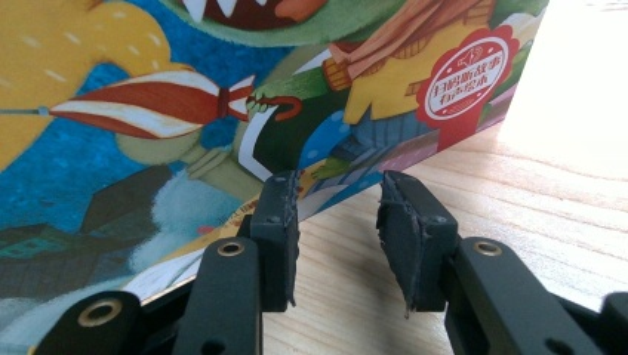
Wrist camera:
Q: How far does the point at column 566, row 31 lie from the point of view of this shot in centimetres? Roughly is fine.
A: 15 cm
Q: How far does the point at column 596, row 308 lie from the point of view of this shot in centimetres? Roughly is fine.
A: 9 cm
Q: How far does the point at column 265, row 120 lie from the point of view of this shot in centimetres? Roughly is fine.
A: 9 cm
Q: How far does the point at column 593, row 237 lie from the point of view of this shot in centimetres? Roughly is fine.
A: 10 cm
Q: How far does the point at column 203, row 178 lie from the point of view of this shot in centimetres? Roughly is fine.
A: 10 cm
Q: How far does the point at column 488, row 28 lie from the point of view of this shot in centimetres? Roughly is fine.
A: 10 cm
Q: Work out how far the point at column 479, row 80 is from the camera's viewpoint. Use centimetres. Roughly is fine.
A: 11 cm
